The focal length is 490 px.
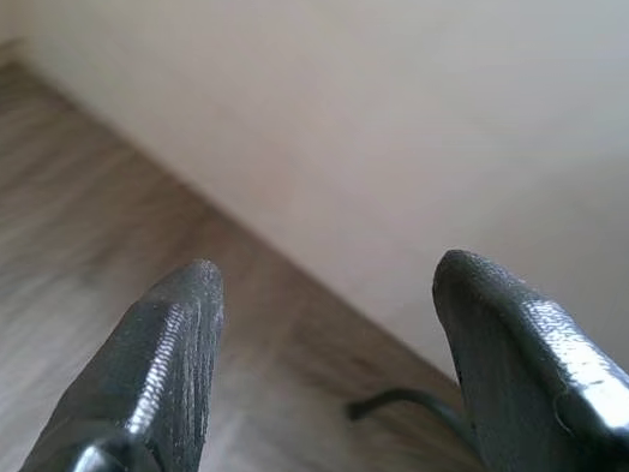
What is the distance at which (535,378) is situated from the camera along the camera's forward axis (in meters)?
0.06

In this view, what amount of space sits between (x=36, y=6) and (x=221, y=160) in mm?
405

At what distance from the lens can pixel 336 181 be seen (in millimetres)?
818

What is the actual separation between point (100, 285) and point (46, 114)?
34.8cm

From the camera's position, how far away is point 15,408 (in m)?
0.60

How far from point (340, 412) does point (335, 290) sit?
247 millimetres

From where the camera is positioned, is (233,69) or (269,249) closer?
(233,69)

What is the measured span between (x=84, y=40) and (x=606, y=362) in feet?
3.08

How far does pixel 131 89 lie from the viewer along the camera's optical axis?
2.783 feet

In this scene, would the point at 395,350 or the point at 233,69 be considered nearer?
the point at 233,69

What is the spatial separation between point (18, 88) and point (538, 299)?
1023 mm

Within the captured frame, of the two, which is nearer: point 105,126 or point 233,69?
point 233,69

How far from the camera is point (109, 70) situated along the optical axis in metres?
0.84

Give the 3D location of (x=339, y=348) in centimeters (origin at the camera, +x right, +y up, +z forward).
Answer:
(4.6, -21.6, 93.3)

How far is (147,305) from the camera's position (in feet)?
0.24

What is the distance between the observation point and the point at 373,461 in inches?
33.45

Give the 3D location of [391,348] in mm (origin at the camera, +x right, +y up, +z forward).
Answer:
(158, -231, 1005)

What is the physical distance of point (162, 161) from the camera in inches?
37.03

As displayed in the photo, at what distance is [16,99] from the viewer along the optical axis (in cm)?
85.5

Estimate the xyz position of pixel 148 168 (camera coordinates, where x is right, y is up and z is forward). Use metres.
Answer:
(-0.321, 0.130, 0.923)

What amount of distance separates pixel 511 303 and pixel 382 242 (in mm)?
797
